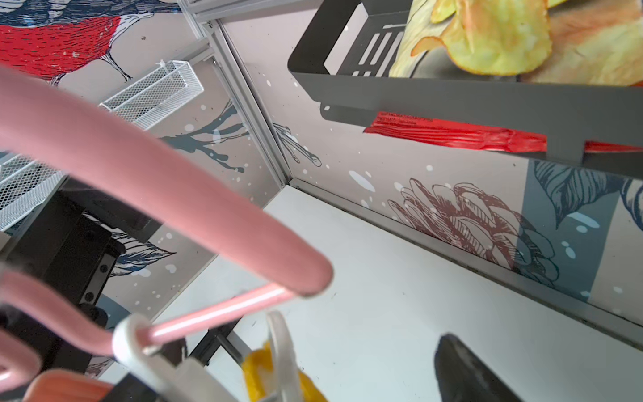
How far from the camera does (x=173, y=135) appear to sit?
609mm

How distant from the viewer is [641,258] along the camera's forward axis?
1.172 ft

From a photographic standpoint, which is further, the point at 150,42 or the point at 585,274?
the point at 150,42

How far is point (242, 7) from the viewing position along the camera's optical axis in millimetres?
427

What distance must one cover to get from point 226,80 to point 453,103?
0.581 m

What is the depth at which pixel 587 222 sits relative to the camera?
0.373 metres

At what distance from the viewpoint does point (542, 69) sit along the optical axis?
147 millimetres

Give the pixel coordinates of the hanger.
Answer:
(109, 162)

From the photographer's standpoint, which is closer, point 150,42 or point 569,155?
point 569,155

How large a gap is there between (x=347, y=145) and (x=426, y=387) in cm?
37.6

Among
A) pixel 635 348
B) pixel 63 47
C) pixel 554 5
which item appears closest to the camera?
pixel 554 5

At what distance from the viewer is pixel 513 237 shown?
457 mm

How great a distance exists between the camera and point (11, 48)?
410 millimetres

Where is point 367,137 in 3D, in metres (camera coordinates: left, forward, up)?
(-0.082, 0.533, 0.108)

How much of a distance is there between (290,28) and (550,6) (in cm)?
40.7

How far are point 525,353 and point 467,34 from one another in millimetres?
394

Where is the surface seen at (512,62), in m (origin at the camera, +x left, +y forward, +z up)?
(-0.092, 0.146, 0.063)

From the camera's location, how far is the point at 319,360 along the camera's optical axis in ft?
1.543
